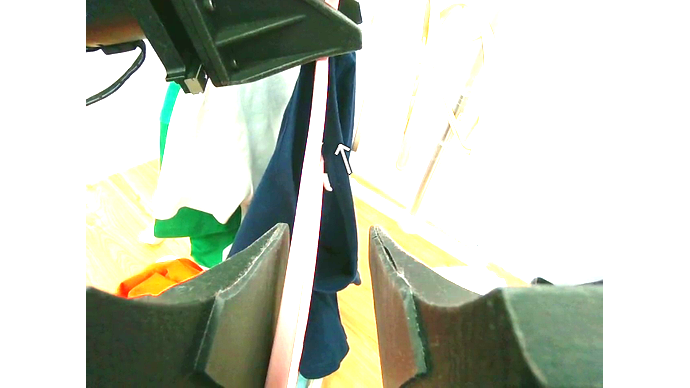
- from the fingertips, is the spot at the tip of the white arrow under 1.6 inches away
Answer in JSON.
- {"result": false}
